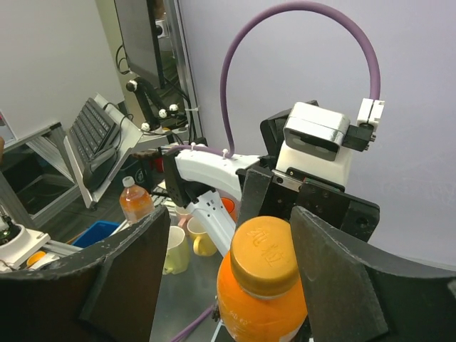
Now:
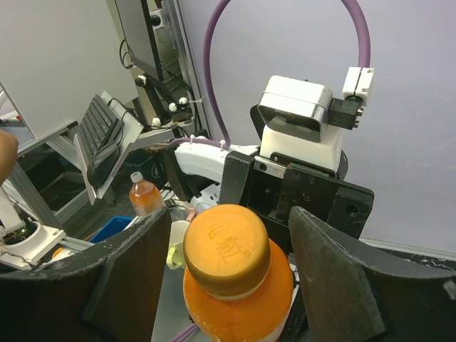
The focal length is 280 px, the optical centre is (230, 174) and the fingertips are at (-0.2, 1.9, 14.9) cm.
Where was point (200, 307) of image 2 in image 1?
[239, 305]
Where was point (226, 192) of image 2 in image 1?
[247, 202]
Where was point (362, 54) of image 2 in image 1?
[373, 87]
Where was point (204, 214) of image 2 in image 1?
[246, 224]
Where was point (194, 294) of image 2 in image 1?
[234, 293]
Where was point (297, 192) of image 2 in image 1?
[311, 204]
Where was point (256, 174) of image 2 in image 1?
[274, 186]
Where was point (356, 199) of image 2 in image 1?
[366, 212]
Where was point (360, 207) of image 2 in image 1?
[369, 220]
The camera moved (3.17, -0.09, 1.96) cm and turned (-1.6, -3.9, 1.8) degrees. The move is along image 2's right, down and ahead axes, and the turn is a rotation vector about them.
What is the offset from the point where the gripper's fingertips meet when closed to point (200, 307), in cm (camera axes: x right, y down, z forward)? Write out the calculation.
In image 1: (239, 305)
Lens distortion: small
Corrected for the turn = (239, 305) rotated by (1.6, 3.9, -1.8) degrees = (262, 296)
Shift in x = 262 - 200 = 62 px
Pixels from centre = 262 - 230 = 32 px
Depth = (focal length * move right - pixels from centre * move ahead) / shift = (280 * 3.17 - 32 * 1.96) / 62 = (887.6 - 62.72) / 62 = 824.88 / 62 = 13.3 cm
Right of the camera = (x - centre x) * depth / focal length = (200 - 230) * 13.3 / 280 = -1.4 cm
Down from the camera = (y - centre y) * depth / focal length = (307 - 174) * 13.3 / 280 = 6.3 cm
From the fingertips = (right, down, depth) - fingertips = (-1.4, 6.3, 13.3) - (-0.2, 1.9, 14.9) = (-1.2, 4.4, -1.6) cm
Between the fingers? maybe
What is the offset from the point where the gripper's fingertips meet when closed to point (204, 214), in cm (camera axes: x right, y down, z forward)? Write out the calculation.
In image 1: (246, 224)
Lens distortion: small
Corrected for the turn = (246, 224) rotated by (1.6, 3.9, -1.8) degrees = (267, 215)
Shift in x = 267 - 204 = 63 px
Pixels from centre = 267 - 230 = 37 px
Depth = (focal length * move right - pixels from centre * move ahead) / shift = (280 * 3.17 - 37 * 1.96) / 63 = (887.6 - 72.52) / 63 = 815.08 / 63 = 12.9 cm
Right of the camera = (x - centre x) * depth / focal length = (204 - 230) * 12.9 / 280 = -1.2 cm
Down from the camera = (y - centre y) * depth / focal length = (214 - 174) * 12.9 / 280 = 1.8 cm
From the fingertips = (right, down, depth) - fingertips = (-1.2, 1.8, 12.9) - (-0.2, 1.9, 14.9) = (-1.0, -0.1, -2.0) cm
Between the fingers? maybe
